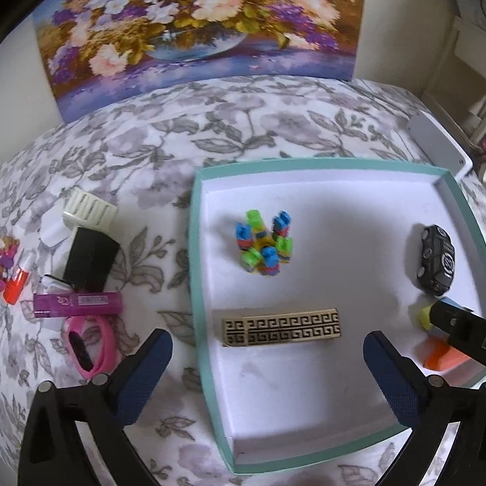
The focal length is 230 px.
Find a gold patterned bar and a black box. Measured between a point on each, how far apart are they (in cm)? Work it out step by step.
Gold patterned bar: pixel (280, 329), depth: about 14.5 cm
Black box: pixel (90, 260), depth: about 14.8 cm
Offset across the image: about 16.0 cm
Depth offset = 14.8 - 14.5 = 0.3 cm
Straight-line distance = sqrt(offset across the image^2 + depth offset^2) = sqrt(16.0^2 + 0.3^2) = 16.0 cm
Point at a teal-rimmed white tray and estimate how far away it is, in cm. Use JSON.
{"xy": [196, 261], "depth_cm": 15.1}
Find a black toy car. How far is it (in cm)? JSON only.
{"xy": [436, 263], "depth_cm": 15.7}
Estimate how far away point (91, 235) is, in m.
0.153
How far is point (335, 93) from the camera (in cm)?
28.5
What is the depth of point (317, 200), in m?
0.201
